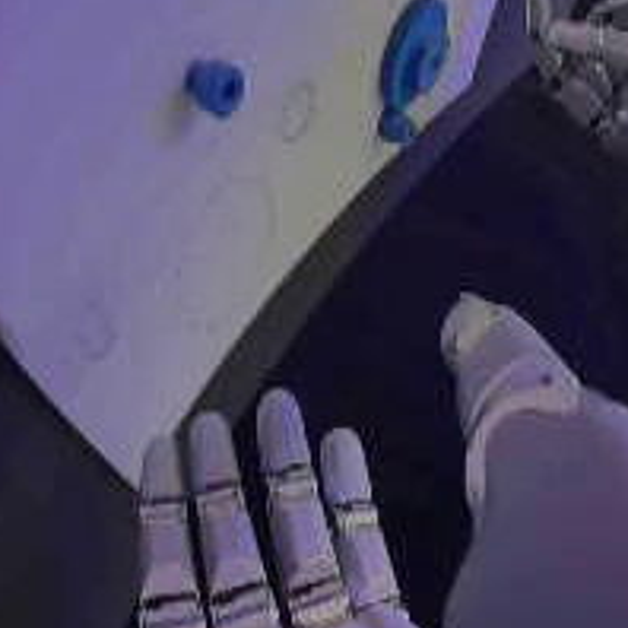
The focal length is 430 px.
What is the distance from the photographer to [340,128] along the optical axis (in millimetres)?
248

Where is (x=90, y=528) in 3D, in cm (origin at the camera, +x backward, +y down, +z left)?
(-19.4, 7.2, 11.5)

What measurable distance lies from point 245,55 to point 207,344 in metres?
0.115

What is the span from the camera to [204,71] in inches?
5.18

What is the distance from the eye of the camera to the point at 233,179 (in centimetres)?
19.1

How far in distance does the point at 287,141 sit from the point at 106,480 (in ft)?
0.496

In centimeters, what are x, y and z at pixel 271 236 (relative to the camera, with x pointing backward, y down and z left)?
(-24.1, -3.4, 2.4)

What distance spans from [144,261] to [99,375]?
0.038 m

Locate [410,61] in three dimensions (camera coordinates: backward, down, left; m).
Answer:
(-0.251, -0.125, -0.048)

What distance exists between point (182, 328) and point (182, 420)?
5.1cm

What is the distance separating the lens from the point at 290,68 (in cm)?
18.5

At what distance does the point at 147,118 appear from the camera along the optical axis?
136 mm

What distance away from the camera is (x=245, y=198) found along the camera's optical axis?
0.206 meters

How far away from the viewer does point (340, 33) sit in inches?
7.89

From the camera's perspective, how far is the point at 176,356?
0.208 metres

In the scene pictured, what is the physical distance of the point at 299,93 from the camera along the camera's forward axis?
20.1cm
